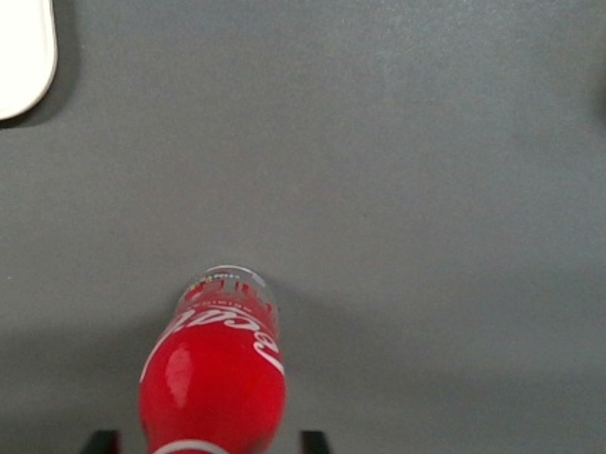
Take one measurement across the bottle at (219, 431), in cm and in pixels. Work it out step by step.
Real span ≈ 4.2 cm
Edge pixels: (142, 423), (271, 438)
Span in pixels = √((271 − 142)² + (438 − 423)²) = 130 px
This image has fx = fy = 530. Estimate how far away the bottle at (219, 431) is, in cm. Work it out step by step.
Distance = focal length × real span / span in pixels = 530 × 4.2 / 130 = 17.1 cm
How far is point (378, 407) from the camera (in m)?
0.305
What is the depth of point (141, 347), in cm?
29.8
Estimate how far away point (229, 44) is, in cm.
26.5
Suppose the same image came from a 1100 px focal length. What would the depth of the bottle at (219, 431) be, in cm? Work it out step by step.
Distance = focal length × real span / span in pixels = 1100 × 4.2 / 130 = 35.5 cm
